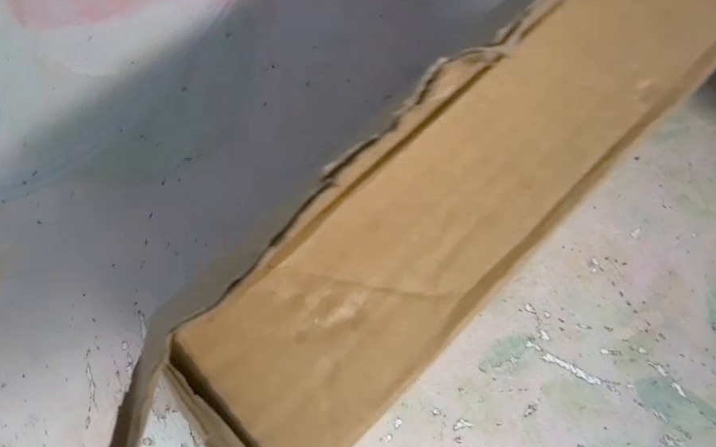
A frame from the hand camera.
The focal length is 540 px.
Query: In this photo, does the surface at [594, 354] lie less than 18 cm from the point the shot was taken from?
Result: No.
Query: What distance separates the surface at [622, 222] from the surface at [487, 351], in cm?
Result: That's roughly 11.2 cm.
Query: Is the surface at [643, 122] nearer the camera than the surface at [195, 138] is?
Result: Yes.
Query: The surface at [622, 222] is less than 70 cm from camera, true?
Result: Yes.
